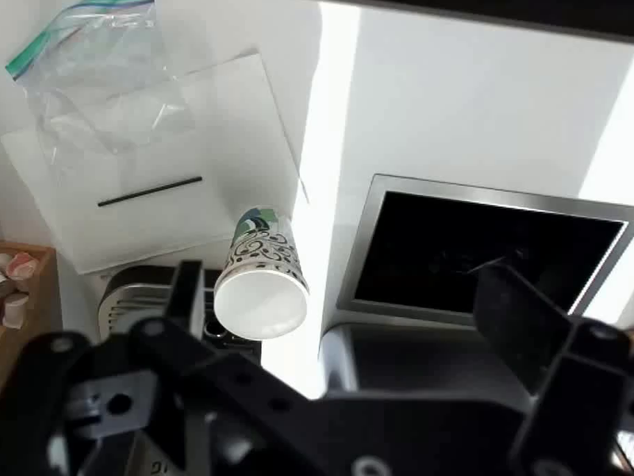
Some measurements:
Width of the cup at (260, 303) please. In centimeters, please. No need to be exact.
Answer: 7
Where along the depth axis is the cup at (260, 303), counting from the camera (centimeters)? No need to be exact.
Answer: 44
